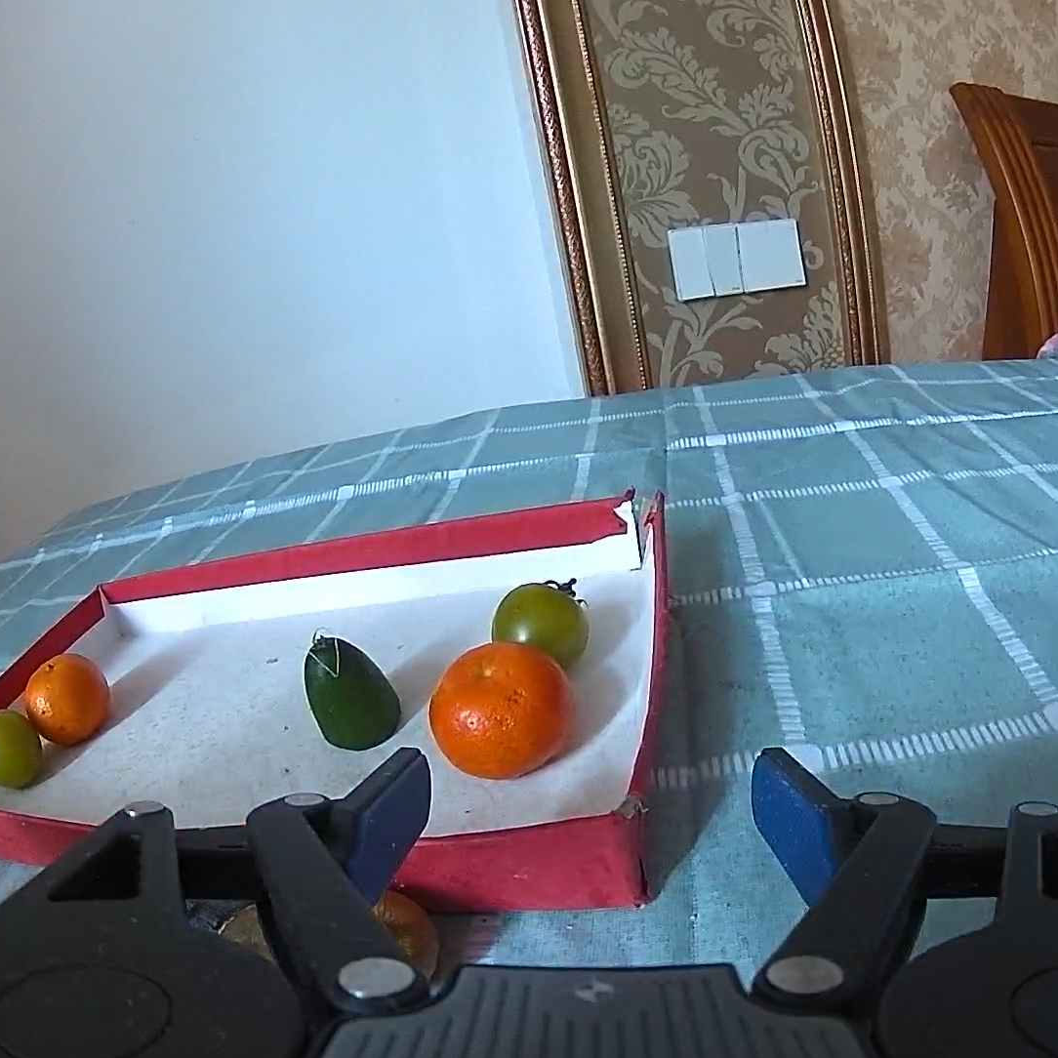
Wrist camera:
**Question:** Estimate depth: the orange at column 504, row 702. Use inches. Leave out the unit.
**Answer:** 8.2

**Question:** Give me the range from the camera to the dark green fruit at column 352, row 697. Use inches. Leave out the unit.
**Answer:** 9.5

**Question:** What is the maximum extent of the dark green fruit at column 352, row 697, in inches? Leave out the unit.
**Answer:** 1.7

**Question:** I'm about to grab the orange at column 504, row 702. How wide is it, in inches? Leave out the unit.
**Answer:** 1.7

